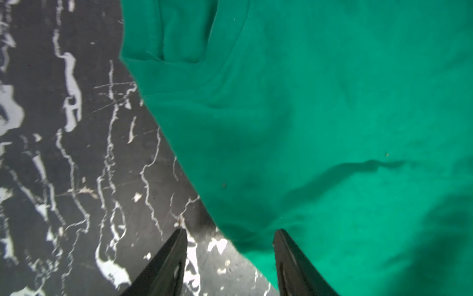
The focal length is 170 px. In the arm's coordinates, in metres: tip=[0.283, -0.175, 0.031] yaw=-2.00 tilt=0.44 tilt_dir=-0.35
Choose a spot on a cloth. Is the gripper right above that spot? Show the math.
Cloth: pixel (309, 102)
Spot straight below the gripper: (232, 221)
Error right in the image ≈ 0.051 m
Error up in the image ≈ 0.075 m
Image right, in the arm's axes = (cos(yaw), sin(yaw)) = (cos(-2.00), sin(-2.00)) = (-0.416, -0.909)
Image up, in the arm's axes = (-sin(yaw), cos(yaw)) = (0.909, -0.416)
Move = error right × image right + error up × image up = 0.051 × (-0.416, -0.909) + 0.075 × (0.909, -0.416) = (0.047, -0.078) m
Target = tip + move = (0.283, -0.175) + (0.047, -0.078) = (0.330, -0.253) m
Distance to move = √(0.047² + (-0.078)²) = 0.091 m
Lined up (within 0.02 m)? 0.091 ≥ 0.02, so no
